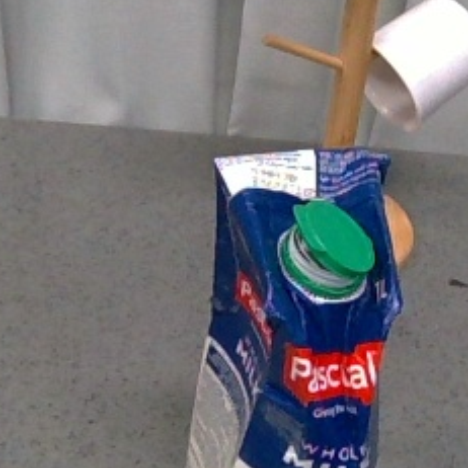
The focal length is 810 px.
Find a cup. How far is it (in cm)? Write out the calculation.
Location: (432, 51)
Edges: (390, 22), (453, 96)
Size in pixels = √((453 − 390)² + (96 − 22)²) = 97 px
Physical size ≈ 6.4 cm
Distance = focal length × physical size ÷ size in pixels = 810 × 6.4 ÷ 97 = 53.4 cm
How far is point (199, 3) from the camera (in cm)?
66.1
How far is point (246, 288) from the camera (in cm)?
29.4
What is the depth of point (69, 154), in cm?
68.7
